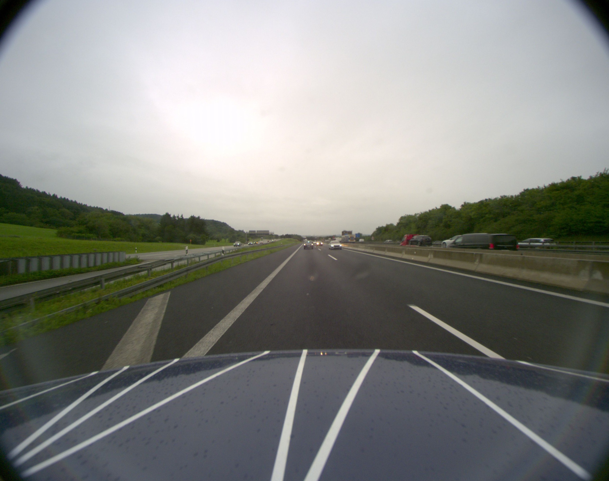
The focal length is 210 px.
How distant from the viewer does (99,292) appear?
276 inches

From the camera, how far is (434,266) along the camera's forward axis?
11.9 m

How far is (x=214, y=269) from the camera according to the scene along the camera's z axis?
496 inches

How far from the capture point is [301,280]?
897cm

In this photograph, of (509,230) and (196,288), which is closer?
(196,288)

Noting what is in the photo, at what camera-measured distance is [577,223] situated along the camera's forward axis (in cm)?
3478

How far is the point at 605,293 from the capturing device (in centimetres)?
511

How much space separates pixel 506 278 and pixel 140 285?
13.3 meters

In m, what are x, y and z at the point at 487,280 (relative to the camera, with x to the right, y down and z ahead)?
(6.83, 1.39, 8.02)

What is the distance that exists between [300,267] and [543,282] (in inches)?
403

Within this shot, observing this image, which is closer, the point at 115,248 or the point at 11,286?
the point at 11,286

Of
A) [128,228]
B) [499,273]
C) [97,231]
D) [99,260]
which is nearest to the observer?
[499,273]

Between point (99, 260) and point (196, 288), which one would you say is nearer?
point (196, 288)

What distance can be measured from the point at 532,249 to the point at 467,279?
6818 millimetres

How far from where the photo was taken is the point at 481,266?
8.94 m

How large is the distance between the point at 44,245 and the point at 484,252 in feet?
151

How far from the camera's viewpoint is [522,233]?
1719 inches

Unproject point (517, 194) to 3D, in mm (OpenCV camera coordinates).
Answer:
(51828, -11872, 52401)

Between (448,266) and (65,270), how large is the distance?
66.1 ft

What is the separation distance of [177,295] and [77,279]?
797cm

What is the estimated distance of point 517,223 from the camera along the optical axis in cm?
4584

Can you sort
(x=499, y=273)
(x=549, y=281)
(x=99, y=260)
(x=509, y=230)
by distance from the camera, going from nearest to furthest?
(x=549, y=281) → (x=499, y=273) → (x=99, y=260) → (x=509, y=230)

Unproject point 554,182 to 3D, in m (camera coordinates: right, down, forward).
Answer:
(52.23, -12.78, 44.95)
